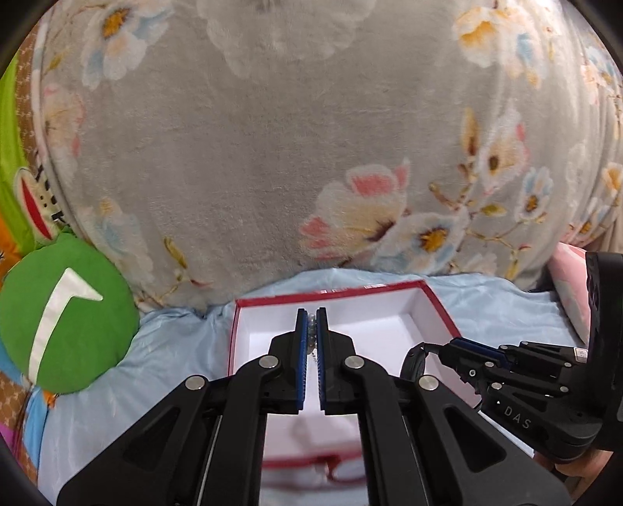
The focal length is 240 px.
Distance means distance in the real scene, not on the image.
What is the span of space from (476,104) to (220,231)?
461 mm

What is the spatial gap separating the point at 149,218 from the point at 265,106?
0.244 metres

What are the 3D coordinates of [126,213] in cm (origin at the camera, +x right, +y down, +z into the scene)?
(-30.1, -6.4, 30.0)

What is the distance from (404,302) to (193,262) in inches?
15.31

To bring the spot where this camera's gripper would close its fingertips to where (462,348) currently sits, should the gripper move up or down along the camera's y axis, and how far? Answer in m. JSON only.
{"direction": "down", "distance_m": 0.038}

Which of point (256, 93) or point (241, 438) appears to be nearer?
point (241, 438)

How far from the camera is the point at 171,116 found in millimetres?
231

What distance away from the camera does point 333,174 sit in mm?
320

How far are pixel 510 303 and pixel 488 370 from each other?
0.504 meters

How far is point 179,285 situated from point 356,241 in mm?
346

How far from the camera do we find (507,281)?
487mm

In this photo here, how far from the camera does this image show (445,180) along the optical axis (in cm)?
34.5

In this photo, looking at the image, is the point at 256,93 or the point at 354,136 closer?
the point at 256,93

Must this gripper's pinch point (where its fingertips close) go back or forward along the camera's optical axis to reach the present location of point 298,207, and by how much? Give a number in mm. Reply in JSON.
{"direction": "forward", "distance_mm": 220}

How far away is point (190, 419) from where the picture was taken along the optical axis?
45 millimetres

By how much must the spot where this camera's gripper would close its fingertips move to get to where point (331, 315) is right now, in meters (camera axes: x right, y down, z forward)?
(0.035, 0.075, 0.278)

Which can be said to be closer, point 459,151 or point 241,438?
point 241,438

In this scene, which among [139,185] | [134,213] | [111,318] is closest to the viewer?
[139,185]

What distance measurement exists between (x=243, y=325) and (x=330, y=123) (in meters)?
0.329

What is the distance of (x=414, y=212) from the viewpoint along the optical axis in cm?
38.5

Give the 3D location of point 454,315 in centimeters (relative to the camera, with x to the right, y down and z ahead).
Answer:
(29.7, 13.0, 42.3)

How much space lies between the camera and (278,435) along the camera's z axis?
0.259 metres

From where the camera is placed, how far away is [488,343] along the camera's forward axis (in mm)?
376

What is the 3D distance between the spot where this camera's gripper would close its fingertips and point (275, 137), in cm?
23.7

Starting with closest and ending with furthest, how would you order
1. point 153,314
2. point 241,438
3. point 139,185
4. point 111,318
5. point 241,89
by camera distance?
point 241,438 < point 241,89 < point 139,185 < point 111,318 < point 153,314

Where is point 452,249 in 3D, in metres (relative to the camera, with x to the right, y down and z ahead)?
(0.313, -0.007, 0.468)

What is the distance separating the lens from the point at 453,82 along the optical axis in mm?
236
